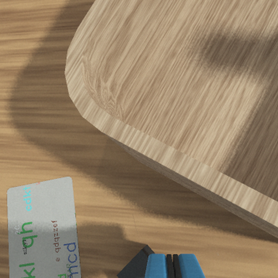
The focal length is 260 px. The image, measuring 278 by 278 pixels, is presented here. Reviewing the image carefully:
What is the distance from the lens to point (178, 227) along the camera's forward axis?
0.582 ft

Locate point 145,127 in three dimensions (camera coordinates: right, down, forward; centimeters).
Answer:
(0.5, -0.9, 19.5)

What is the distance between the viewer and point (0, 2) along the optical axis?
0.26 metres

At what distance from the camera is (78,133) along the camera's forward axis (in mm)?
208

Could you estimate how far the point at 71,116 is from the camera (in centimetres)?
21.3

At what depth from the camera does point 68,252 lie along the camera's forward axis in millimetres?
187

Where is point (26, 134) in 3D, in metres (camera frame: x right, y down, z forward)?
(-0.091, -0.003, 0.217)

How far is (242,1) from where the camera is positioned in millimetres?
204

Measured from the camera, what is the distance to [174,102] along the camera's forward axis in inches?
7.69

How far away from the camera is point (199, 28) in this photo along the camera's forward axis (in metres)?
0.21

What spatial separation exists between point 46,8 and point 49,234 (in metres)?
0.20

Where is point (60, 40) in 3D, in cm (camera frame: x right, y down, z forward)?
(-6.9, -8.6, 23.2)

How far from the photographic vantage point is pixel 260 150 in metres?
0.18
